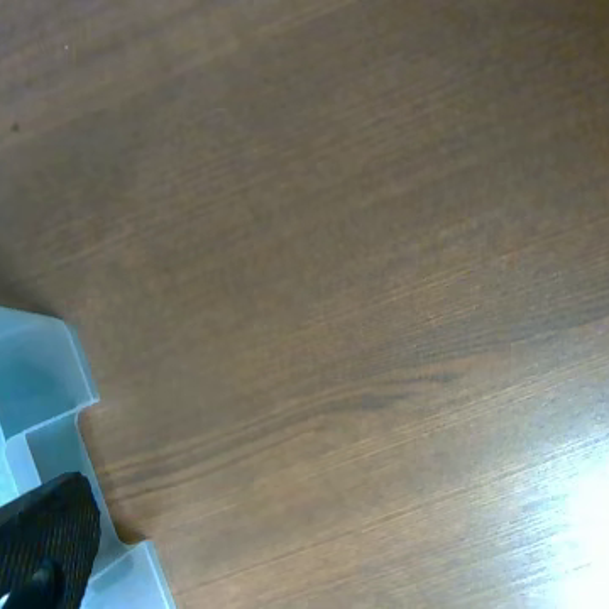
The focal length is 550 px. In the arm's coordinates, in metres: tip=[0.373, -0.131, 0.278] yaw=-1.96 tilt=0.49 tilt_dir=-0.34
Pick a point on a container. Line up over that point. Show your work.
Container: pixel (7, 352)
Going straight down, the gripper lands at: (369, 380)
Gap right in the picture ≈ -0.193 m
Gap up in the picture ≈ 0.019 m
Picture right, in the arm's axes = (cos(yaw), sin(yaw)) = (cos(-1.96), sin(-1.96)) = (-0.379, -0.925)
Picture up, in the arm's axes = (-sin(yaw), cos(yaw)) = (0.925, -0.379)
Move = gap right × picture right + gap up × picture up = -0.193 × (-0.379, -0.925) + 0.019 × (0.925, -0.379) = (0.091, 0.171) m
New position = tip + move = (0.373, -0.131) + (0.091, 0.171) = (0.464, 0.040) m
Distance to move = √(0.091² + 0.171²) = 0.194 m
Lined up before moving (within 0.02 m)? 0.194 ≥ 0.02, so no
